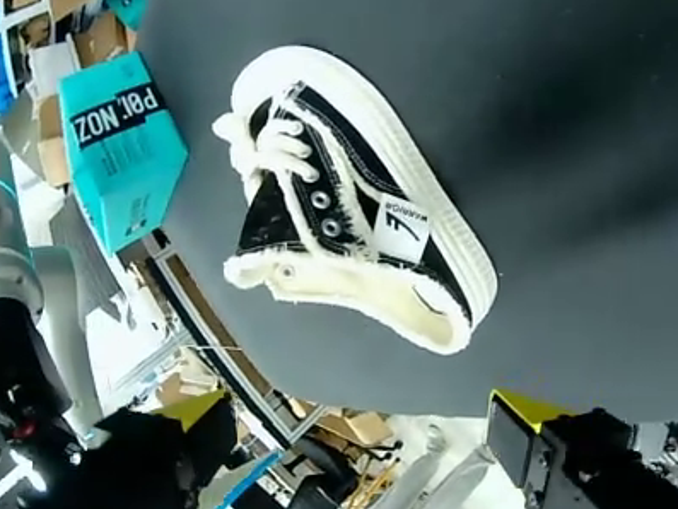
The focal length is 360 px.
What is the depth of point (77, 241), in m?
2.401
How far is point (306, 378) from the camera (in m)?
0.587
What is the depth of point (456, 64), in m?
0.181
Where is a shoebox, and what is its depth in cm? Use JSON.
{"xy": [125, 147], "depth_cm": 40.1}
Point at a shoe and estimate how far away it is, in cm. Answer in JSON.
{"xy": [354, 228], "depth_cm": 19.9}
